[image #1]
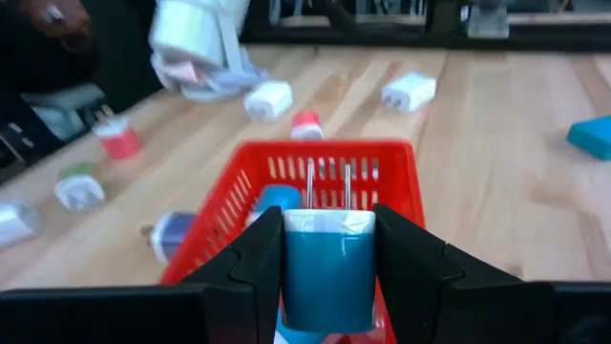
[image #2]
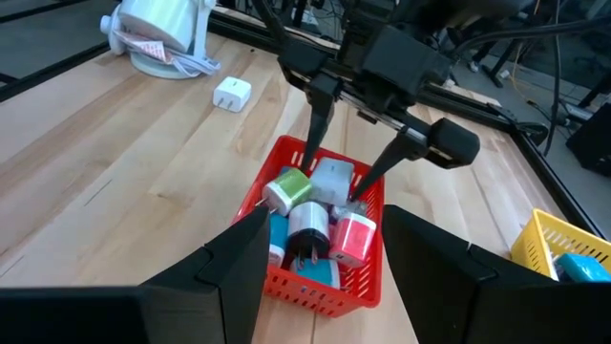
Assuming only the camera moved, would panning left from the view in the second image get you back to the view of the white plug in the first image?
yes
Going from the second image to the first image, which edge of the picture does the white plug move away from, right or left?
left
